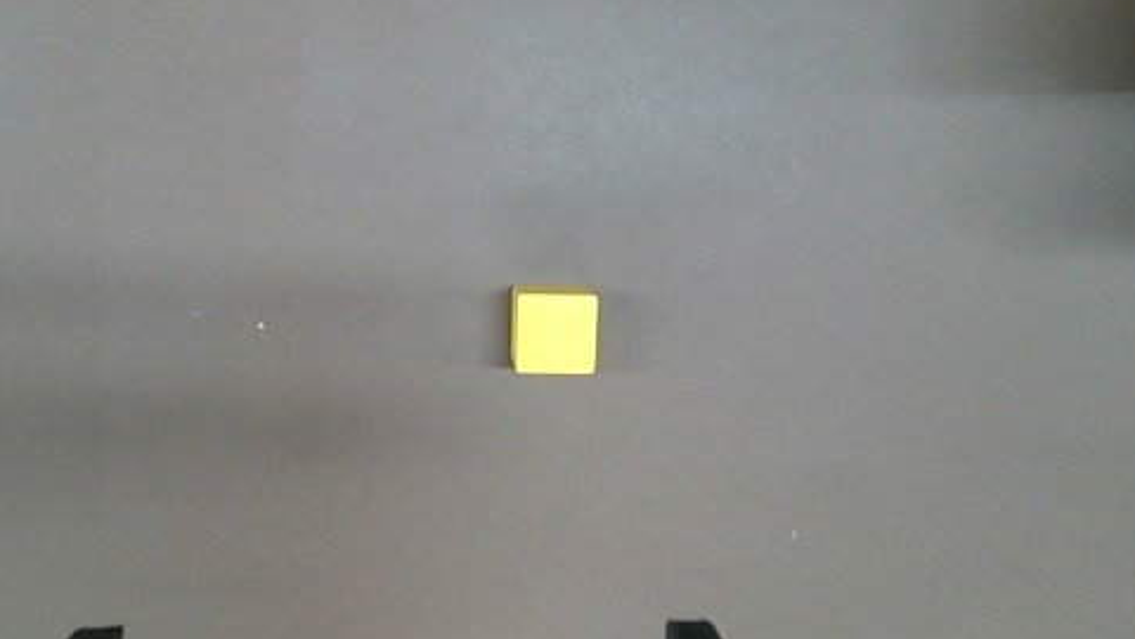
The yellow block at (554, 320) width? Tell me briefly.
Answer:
Just about 5.2 cm.
